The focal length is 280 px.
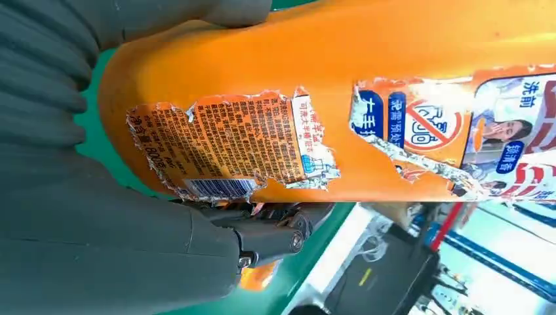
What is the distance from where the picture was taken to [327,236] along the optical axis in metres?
0.75

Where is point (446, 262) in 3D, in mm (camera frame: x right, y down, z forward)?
(2042, 1250, 3423)

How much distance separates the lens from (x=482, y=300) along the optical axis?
10.410 ft

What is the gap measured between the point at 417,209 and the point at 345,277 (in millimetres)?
358

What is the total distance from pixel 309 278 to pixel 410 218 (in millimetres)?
350

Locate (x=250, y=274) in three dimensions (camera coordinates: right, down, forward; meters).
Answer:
(-0.041, 0.171, 0.421)

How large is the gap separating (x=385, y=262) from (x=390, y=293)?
100 millimetres

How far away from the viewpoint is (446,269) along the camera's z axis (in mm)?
3389

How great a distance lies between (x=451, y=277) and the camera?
3.32m

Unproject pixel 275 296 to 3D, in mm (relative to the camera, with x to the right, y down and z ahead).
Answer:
(-8, 330, 683)

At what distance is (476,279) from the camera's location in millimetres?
3258

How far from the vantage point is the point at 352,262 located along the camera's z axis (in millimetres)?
989

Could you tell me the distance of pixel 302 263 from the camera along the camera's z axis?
2.363 feet

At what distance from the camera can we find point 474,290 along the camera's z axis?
3.22 meters

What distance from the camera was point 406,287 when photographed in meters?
0.84
